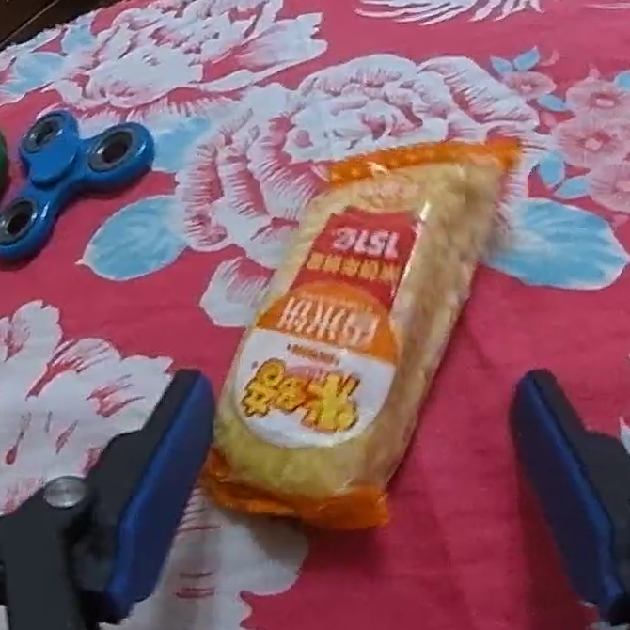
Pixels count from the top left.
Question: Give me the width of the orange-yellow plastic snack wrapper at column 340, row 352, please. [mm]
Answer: About 42 mm across.

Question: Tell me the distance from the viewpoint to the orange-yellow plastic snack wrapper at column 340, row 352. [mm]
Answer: Around 116 mm.

